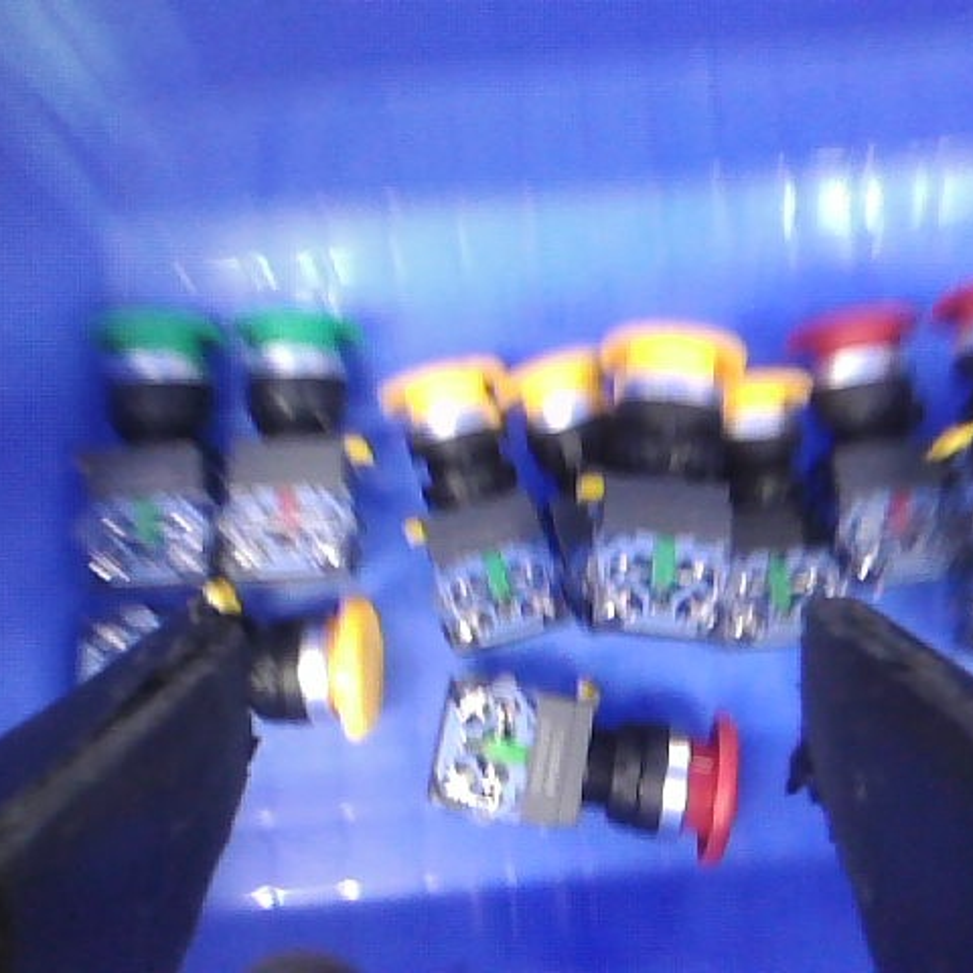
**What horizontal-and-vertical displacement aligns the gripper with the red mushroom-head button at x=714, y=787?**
2.2 inches right / 4.2 inches down

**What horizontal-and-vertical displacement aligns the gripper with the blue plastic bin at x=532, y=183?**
0.4 inches right / 1.6 inches up

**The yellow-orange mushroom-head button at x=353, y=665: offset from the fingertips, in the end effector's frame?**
1.5 inches left / 2.9 inches down / 5.1 inches forward

